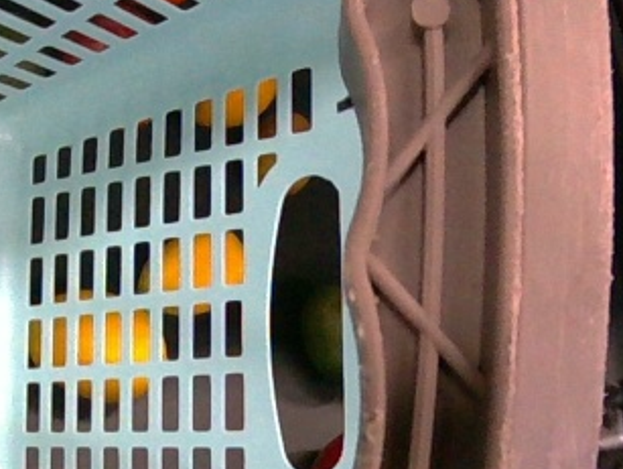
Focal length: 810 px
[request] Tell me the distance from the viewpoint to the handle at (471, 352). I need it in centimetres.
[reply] 7.1 cm.
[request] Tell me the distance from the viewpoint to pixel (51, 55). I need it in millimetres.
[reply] 321 mm.
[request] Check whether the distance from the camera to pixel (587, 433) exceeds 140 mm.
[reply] No.
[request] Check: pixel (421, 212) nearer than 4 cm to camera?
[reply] No.
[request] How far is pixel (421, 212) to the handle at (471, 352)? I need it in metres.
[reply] 0.014 m.
